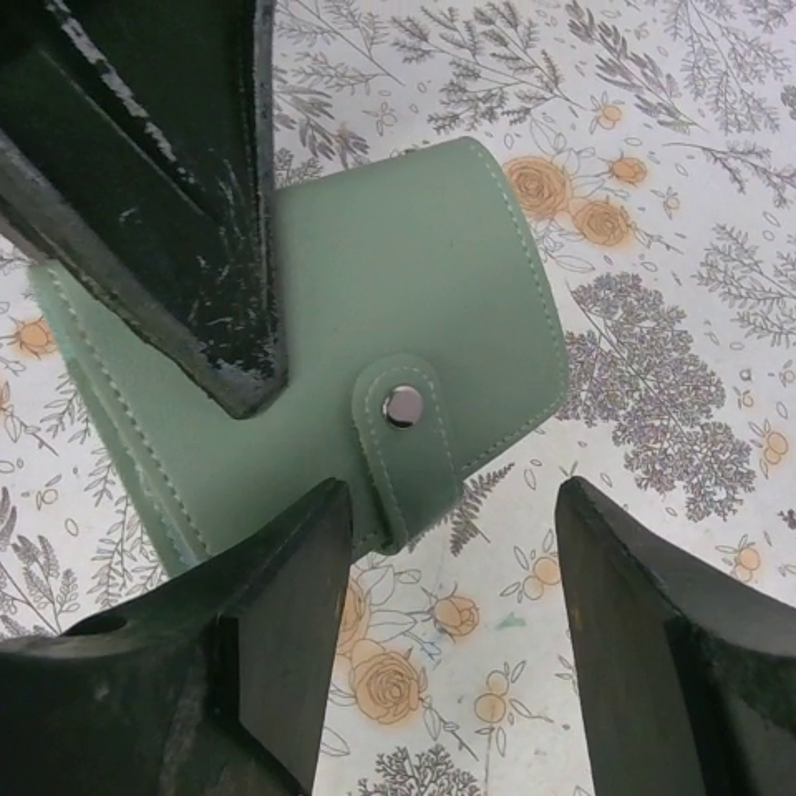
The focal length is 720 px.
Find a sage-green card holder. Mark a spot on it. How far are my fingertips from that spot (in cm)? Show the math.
Where the fingertips would meet: at (452, 494), depth: about 14.9 cm
Sage-green card holder: at (412, 281), depth: about 16.1 cm
Ahead = object depth - fingertip depth = 16.1 - 14.9 = 1.2 cm
Right of the fingertips: about -0.9 cm
Down from the fingertips: about -4.6 cm
Total distance = sqrt(ahead^2 + right^2 + down^2) = sqrt(1.2^2 + (-0.9)^2 + (-4.6)^2) = 4.8 cm
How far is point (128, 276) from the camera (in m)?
0.123
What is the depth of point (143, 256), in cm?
12.7
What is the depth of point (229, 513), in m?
0.141
